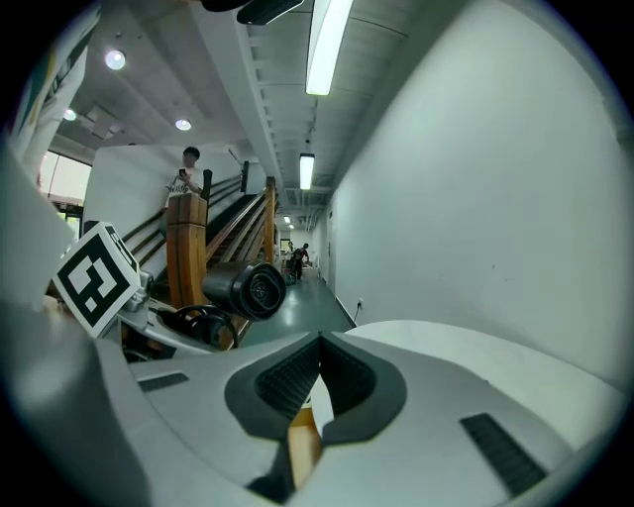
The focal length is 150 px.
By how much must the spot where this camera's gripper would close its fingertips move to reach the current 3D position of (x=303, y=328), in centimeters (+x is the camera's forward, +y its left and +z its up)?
(180.0, 19.2, -91.2)

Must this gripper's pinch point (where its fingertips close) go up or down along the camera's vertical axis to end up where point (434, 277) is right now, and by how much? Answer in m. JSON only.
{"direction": "down", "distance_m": 0.055}

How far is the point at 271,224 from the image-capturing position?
8.962ft

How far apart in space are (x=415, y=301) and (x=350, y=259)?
1.318 metres

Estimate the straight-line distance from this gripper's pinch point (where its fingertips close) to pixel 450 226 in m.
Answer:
0.785

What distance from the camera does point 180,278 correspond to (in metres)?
0.614

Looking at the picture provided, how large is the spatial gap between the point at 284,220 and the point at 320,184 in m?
1.806

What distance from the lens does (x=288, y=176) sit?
3204mm

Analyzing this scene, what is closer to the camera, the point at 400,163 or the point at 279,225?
the point at 400,163

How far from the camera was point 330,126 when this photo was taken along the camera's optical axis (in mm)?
1669

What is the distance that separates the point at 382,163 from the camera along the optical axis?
1146 mm

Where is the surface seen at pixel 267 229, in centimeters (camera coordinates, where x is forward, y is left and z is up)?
(271.4, 94.5, 51.2)

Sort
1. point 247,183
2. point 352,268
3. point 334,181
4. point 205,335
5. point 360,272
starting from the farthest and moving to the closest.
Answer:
1. point 247,183
2. point 334,181
3. point 352,268
4. point 360,272
5. point 205,335

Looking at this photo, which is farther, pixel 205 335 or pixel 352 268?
pixel 352 268

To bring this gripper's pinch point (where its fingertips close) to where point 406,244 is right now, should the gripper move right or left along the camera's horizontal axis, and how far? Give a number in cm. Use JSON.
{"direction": "right", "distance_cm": 58.1}

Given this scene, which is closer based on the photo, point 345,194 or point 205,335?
point 205,335

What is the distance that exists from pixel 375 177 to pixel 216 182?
3.748 metres

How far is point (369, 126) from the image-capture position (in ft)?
4.257

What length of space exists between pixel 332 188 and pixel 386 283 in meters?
2.917

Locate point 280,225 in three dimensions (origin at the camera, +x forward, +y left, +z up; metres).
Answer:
(4.865, 1.250, 1.041)

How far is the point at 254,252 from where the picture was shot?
2109 millimetres

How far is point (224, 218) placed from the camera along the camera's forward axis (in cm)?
314.5

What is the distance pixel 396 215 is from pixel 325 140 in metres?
1.831

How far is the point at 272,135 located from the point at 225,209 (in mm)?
2451

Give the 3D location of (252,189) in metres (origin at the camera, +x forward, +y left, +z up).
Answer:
(4.732, 2.303, 2.328)

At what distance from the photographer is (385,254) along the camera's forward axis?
1.161 meters

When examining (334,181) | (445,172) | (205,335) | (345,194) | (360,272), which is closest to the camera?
(205,335)
